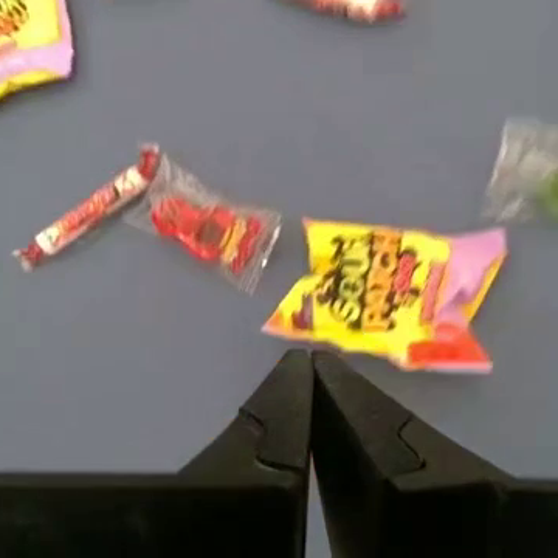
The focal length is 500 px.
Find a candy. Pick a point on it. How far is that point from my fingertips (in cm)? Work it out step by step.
Where the fingertips would meet: at (316, 367), depth ≈ 10.9 cm
Candy: at (130, 183), depth ≈ 23.9 cm
Forward = object depth − fingertip depth = 23.9 − 10.9 = 13.0 cm
Right of the fingertips ≈ -7.6 cm
Down from the fingertips ≈ -6.5 cm
Distance = √(forward² + right² + down²) = √(13.0² + (-7.6)² + (-6.5)²) = 16.4 cm
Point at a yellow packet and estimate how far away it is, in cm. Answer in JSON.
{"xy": [17, 45], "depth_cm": 27.5}
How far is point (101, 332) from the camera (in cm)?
23.7
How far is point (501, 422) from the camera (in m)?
0.180
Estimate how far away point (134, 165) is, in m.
0.250
